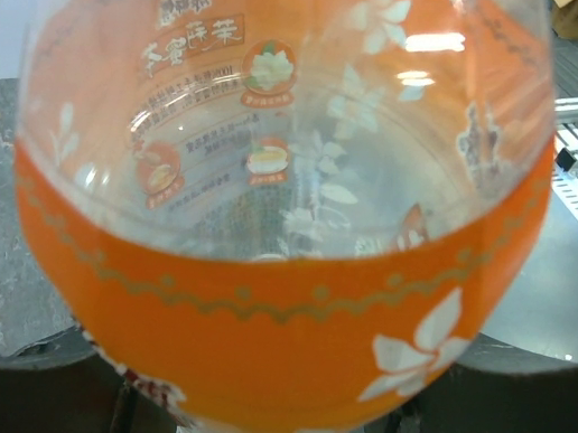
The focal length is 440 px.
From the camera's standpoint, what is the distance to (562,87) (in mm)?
2220

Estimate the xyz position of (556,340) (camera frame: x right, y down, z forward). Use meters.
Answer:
(0.290, 0.135, 0.483)

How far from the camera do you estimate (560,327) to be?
0.494 metres

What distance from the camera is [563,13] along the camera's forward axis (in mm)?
2569

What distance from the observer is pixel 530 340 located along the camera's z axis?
480mm

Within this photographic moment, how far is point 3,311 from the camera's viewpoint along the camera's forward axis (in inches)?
18.13

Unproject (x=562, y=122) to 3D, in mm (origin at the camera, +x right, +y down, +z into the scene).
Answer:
(458, -158, 739)

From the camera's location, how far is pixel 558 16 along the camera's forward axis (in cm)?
262.1

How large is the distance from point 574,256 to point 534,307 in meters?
0.108

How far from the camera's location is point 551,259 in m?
0.555

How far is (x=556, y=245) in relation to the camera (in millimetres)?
569

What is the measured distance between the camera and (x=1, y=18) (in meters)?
0.692

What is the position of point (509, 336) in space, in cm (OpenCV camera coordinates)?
(23.8, 13.0, 48.2)
